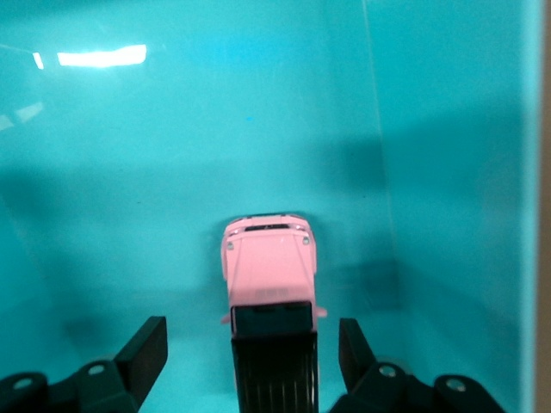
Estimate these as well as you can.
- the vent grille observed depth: not in the image
